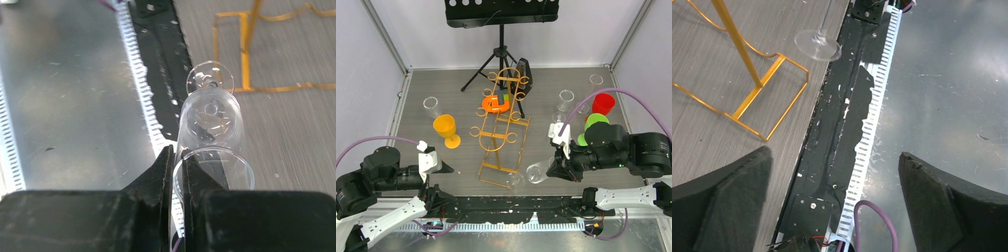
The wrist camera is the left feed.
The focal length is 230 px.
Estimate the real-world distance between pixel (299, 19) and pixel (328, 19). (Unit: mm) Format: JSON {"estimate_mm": 54}
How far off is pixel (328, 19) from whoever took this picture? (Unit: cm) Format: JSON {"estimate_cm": 42.5}
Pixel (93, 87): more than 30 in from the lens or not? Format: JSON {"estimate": false}
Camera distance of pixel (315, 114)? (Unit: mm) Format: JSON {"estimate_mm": 424}
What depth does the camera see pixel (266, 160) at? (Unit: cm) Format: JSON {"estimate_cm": 44.3}
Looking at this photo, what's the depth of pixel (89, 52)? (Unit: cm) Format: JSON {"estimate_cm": 54.3}
